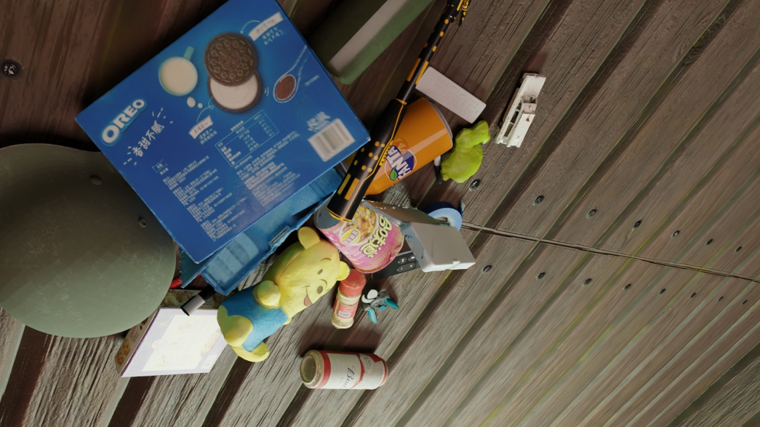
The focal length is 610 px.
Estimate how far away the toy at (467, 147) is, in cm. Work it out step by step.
Edge pixels: (483, 120), (448, 180)
True size across the line of sight ≈ 10.3 cm
Apparent size = √((483 - 448)² + (180 - 120)²) = 69 px
Depth = focal length · true size / apparent size = 610 · 10.3 / 69 = 91.1 cm
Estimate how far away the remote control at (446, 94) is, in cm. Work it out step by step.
Edge pixels: (421, 76), (479, 115)
True size across the line of sight ≈ 9.5 cm
Apparent size = √((479 - 421)² + (115 - 76)²) = 70 px
Depth = focal length · true size / apparent size = 610 · 9.5 / 70 = 82.8 cm
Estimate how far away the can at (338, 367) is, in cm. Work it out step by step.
Edge pixels: (299, 369), (388, 372)
True size across the line of sight ≈ 16.4 cm
Apparent size = √((388 - 299)² + (372 - 369)²) = 89 px
Depth = focal length · true size / apparent size = 610 · 16.4 / 89 = 112.4 cm
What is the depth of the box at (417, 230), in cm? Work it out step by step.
Edge pixels: (362, 201), (474, 264)
True size across the line of sight ≈ 17.9 cm
Apparent size = √((474 - 362)² + (264 - 201)²) = 129 px
Depth = focal length · true size / apparent size = 610 · 17.9 / 129 = 84.6 cm
